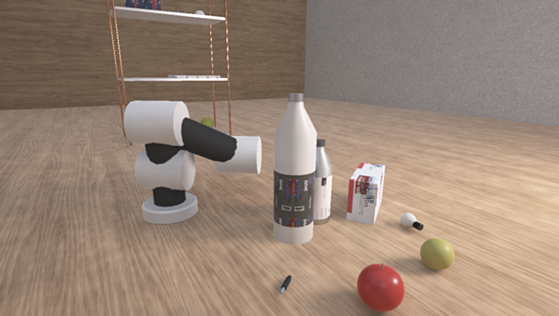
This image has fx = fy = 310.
What depth would a depth sensor at the camera report for the ball at (437, 253) in inches? No need to be exact. Answer in JSON. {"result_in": 21}
What depth would a depth sensor at the camera report for the spot at (310, 276) in inches? No need to be exact. Answer in JSON. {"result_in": 22}
What depth would a depth sensor at the camera report for the spot at (175, 256) in inches? No need to be exact. Answer in JSON. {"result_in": 24}
What depth would a depth sensor at the camera report for the box at (365, 193) in inches? No need to be exact. Answer in JSON. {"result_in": 28}
What depth would a depth sensor at the camera report for the bulb at (411, 222) in inches? No need to be exact. Answer in JSON. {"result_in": 28}
What depth would a depth sensor at the camera report for the bottle at (294, 174) in inches? No need to be exact. Answer in JSON. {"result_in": 24}
farther from camera: the spot at (451, 259) than the spot at (142, 203)? Answer in JSON. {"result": false}
